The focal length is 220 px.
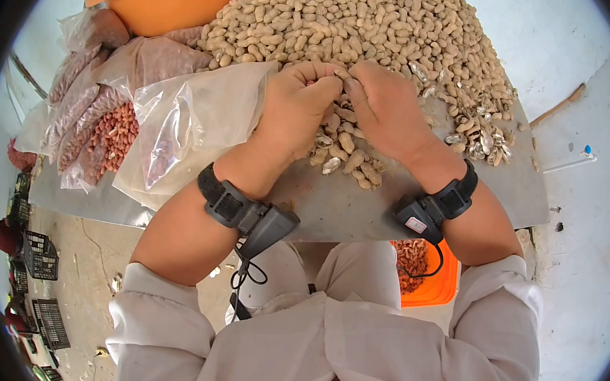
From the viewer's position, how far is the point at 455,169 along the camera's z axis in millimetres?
190

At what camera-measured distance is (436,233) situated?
0.226 m

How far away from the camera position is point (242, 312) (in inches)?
17.01

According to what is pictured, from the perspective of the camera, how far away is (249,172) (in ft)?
0.646

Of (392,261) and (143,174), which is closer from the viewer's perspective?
(143,174)

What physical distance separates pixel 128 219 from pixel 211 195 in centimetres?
20.1

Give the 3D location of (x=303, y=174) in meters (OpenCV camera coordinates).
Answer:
(-0.002, -0.019, 0.277)

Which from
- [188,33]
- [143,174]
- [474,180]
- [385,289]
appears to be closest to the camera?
[474,180]

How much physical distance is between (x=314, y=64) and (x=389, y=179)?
0.554 ft

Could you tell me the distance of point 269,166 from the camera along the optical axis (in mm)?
205

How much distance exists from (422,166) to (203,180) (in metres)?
0.212

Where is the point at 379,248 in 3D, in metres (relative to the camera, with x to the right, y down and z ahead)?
(0.188, 0.147, 0.521)

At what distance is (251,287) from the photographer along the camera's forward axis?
0.466m

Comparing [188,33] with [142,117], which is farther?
[188,33]

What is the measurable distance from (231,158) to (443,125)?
0.327 m

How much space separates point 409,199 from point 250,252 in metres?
0.183

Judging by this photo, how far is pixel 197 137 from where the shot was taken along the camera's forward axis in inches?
8.38

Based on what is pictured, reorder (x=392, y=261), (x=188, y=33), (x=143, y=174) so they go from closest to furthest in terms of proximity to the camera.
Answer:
(x=143, y=174)
(x=188, y=33)
(x=392, y=261)

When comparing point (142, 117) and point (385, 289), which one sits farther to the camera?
point (385, 289)

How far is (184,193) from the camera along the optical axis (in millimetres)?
195

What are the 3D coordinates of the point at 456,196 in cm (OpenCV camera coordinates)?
(15.5, 0.5, 18.8)

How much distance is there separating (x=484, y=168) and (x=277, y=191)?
34.2 centimetres

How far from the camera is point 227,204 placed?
190 mm
